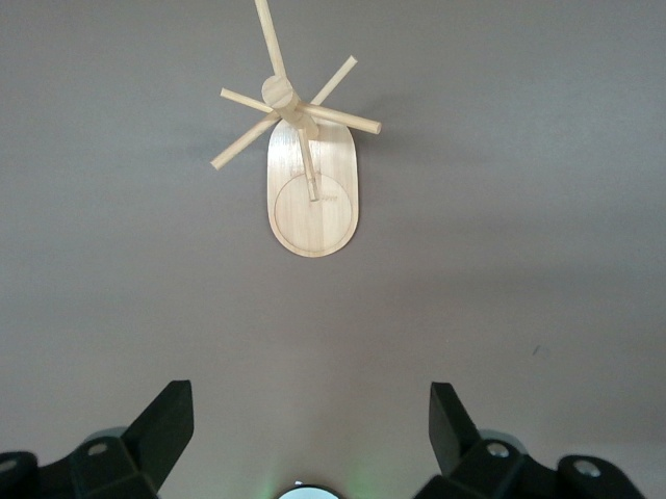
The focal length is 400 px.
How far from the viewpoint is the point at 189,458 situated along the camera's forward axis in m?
0.707

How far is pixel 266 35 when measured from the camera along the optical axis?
13.13 inches

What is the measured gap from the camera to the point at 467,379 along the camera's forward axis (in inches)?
26.17

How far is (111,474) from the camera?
9.2 centimetres

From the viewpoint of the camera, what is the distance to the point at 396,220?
621 mm

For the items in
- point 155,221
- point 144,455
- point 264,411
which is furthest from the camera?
point 264,411

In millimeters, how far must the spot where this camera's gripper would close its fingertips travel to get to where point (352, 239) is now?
473

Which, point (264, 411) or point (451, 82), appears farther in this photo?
point (264, 411)

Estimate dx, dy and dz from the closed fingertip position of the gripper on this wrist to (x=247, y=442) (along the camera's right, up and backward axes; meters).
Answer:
(-0.145, -0.265, -0.533)

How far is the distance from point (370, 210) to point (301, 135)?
20.3cm

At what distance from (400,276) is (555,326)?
0.869 ft

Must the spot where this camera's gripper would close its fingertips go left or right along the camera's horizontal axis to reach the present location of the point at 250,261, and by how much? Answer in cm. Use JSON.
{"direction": "left", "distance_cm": 12.6}

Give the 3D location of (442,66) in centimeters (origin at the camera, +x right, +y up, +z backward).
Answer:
(15.4, 27.2, -57.9)

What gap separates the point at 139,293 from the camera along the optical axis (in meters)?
0.654

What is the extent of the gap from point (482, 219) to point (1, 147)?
74.7cm

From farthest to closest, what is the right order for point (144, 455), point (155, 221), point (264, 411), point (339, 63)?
point (264, 411), point (155, 221), point (339, 63), point (144, 455)

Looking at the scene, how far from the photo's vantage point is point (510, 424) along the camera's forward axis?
0.678 metres

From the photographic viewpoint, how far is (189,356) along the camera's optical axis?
2.202 ft

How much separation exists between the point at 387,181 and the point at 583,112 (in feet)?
0.986

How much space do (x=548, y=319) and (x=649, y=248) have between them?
18.5cm

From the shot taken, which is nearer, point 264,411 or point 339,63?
point 339,63

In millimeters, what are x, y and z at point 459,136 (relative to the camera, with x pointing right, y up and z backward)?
(182, 174, -596)

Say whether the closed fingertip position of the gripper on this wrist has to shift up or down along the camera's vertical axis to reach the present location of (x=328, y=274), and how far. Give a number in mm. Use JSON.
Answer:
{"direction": "up", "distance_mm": 29}

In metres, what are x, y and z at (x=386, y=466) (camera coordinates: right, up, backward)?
(0.088, -0.370, -0.698)

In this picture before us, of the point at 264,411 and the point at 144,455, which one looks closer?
the point at 144,455

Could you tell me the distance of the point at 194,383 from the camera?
68.0 cm

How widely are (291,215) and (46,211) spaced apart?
392 mm
